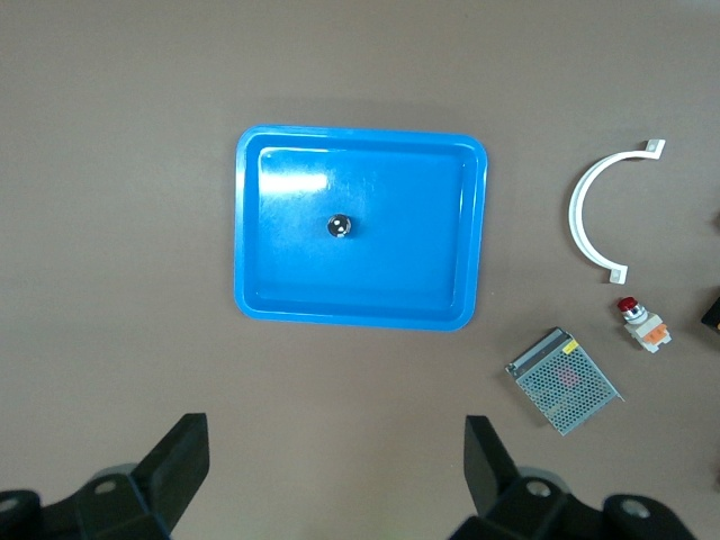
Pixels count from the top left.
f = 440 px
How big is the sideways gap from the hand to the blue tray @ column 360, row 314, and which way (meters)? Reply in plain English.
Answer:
In the left-right direction, the blue tray is displaced from the claw by 0.005 m to the right.
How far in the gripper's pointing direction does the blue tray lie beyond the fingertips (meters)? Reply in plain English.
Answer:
For the fingertips to be even with the blue tray, the arm must advance 0.446 m.
